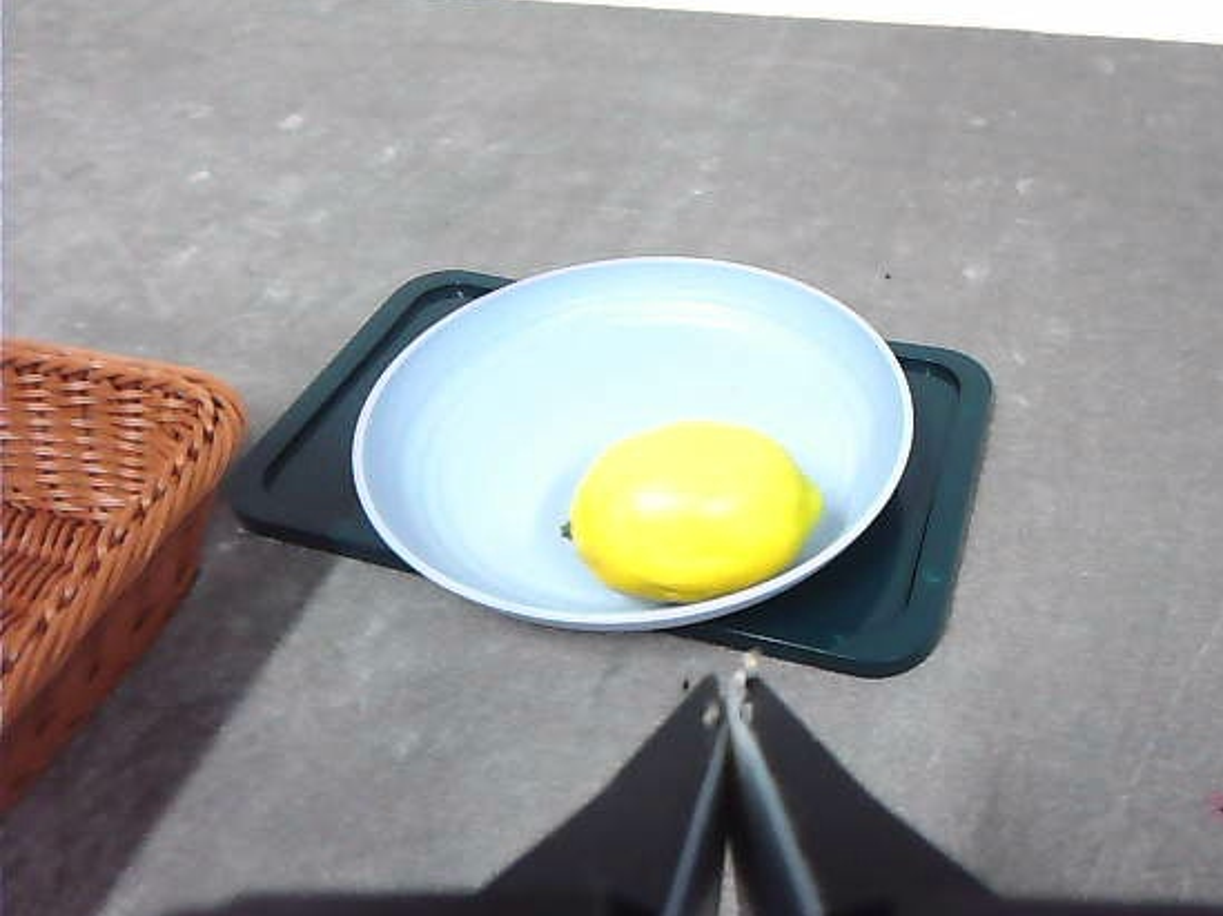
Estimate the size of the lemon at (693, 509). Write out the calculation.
Real size ≈ 7.3 cm
Edges: (575, 545), (805, 476)
Size in pixels = √((805 - 575)² + (545 - 476)²) = 240 px
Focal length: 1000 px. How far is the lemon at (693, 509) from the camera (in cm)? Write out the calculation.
Depth = focal length · real size / size in pixels = 1000 · 7.3 / 240 = 30.4 cm
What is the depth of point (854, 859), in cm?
8.4
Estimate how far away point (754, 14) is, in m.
0.674
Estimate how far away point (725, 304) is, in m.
0.413
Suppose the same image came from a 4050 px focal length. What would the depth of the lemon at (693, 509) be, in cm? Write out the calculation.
Depth = focal length · real size / size in pixels = 4050 · 7.3 / 240 = 123.2 cm
